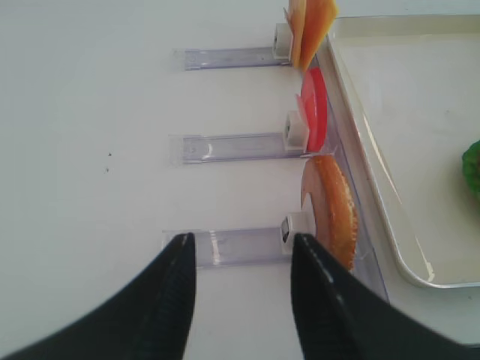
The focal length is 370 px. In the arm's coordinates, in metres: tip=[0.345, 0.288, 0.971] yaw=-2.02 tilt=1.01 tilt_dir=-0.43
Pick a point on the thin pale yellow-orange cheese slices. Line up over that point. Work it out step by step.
Thin pale yellow-orange cheese slices: pixel (311, 22)
Where the gripper would land: (251, 355)
Gap right in the picture ≈ 0.079 m
Gap up in the picture ≈ 0.330 m
Picture right, in the arm's axes = (cos(yaw), sin(yaw)) = (cos(-2.02), sin(-2.02)) = (-0.434, -0.901)
Picture up, in the arm's axes = (-sin(yaw), cos(yaw)) = (0.901, -0.434)
Move = gap right × picture right + gap up × picture up = 0.079 × (-0.434, -0.901) + 0.330 × (0.901, -0.434) = (0.263, -0.214) m
Target = tip + move = (0.345, 0.288) + (0.263, -0.214) = (0.608, 0.074) m
Distance to move = √(0.263² + (-0.214)²) = 0.339 m
Lined up before moving (within 0.02 m)? 0.339 ≥ 0.02, so no
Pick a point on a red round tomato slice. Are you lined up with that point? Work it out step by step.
Red round tomato slice: pixel (314, 109)
Where the gripper would land: (251, 355)
Gap right in the picture ≈ 0.064 m
Gap up in the picture ≈ 0.190 m
Picture right, in the arm's axes = (cos(yaw), sin(yaw)) = (cos(-2.02), sin(-2.02)) = (-0.434, -0.901)
Picture up, in the arm's axes = (-sin(yaw), cos(yaw)) = (0.901, -0.434)
Move = gap right × picture right + gap up × picture up = 0.064 × (-0.434, -0.901) + 0.190 × (0.901, -0.434) = (0.143, -0.140) m
Target = tip + move = (0.345, 0.288) + (0.143, -0.140) = (0.488, 0.148) m
Distance to move = √(0.143² + (-0.140)²) = 0.200 m
Lined up (within 0.02 m)? 0.200 ≥ 0.02, so no
